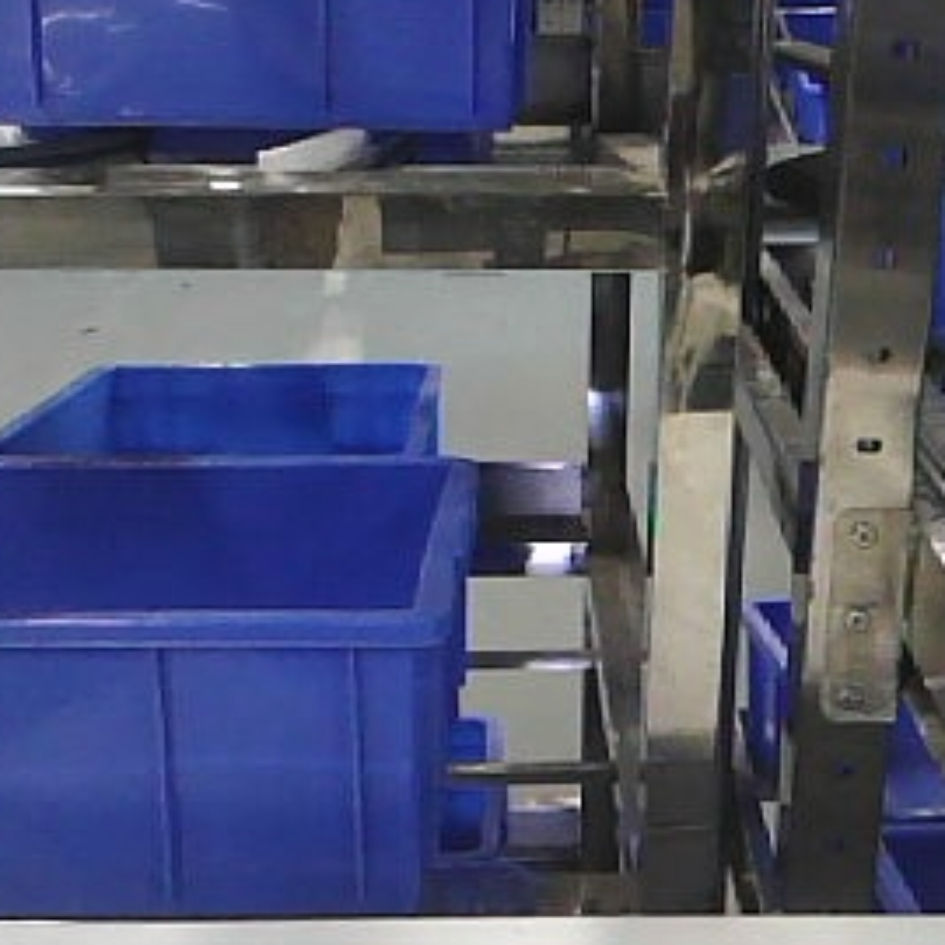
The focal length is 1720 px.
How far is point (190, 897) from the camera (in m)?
0.91
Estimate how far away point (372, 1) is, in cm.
115.2
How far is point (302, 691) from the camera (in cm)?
88.3
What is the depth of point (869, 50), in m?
0.77
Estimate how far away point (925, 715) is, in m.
0.90
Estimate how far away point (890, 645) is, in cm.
90.2
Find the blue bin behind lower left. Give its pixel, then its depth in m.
(204, 407), 1.612 m
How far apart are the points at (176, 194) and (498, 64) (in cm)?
43.7
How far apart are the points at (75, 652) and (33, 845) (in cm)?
11.4
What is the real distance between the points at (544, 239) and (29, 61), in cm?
54.5
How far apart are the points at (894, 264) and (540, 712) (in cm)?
154.6
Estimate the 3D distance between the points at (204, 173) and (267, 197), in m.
0.03
